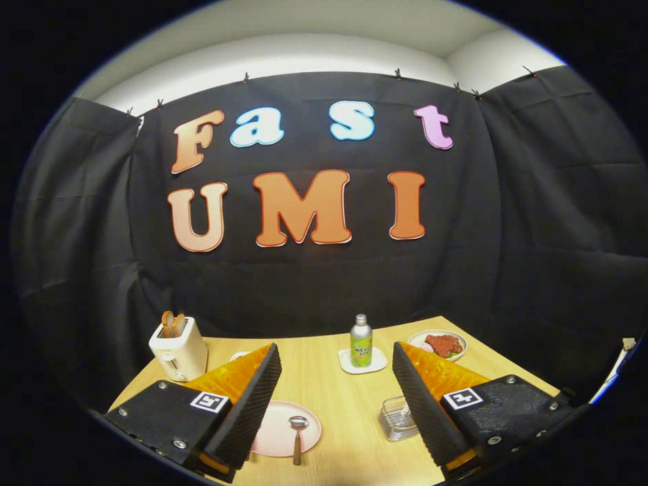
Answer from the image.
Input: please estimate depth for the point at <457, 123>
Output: 0.781 m
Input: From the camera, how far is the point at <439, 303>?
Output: 0.911 m
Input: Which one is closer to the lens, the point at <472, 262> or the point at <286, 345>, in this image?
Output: the point at <286, 345>
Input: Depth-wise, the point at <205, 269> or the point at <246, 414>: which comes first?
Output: the point at <246, 414>
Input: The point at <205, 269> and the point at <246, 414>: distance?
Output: 0.897 m
